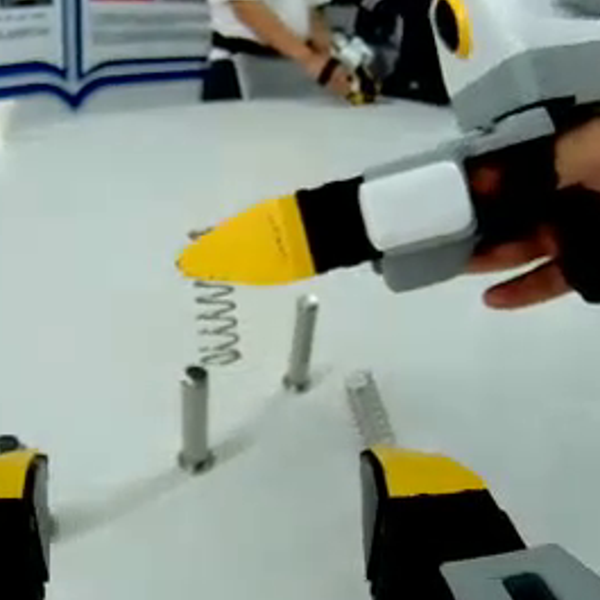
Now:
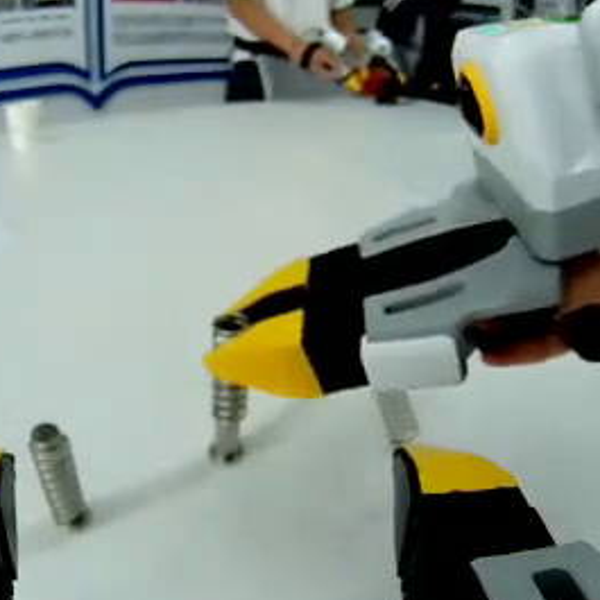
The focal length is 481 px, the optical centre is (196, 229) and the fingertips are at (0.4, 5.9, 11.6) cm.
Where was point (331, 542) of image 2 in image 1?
[304, 543]
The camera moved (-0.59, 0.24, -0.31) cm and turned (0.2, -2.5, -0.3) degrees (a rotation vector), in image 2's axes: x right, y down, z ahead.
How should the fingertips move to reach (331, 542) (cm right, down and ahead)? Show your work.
In image 1: (304, 543)
Lens distortion: too large to triangulate
Depth by eye ≈ 16.6 cm
Right of the camera ≈ 5.7 cm
Down from the camera ≈ 13.2 cm
Offset = (right, down, depth) - fingertips = (5.7, 13.2, 16.6) - (0.4, 5.9, 11.6) = (5.3, 7.3, 5.0) cm
Is that point where the fingertips would close? no
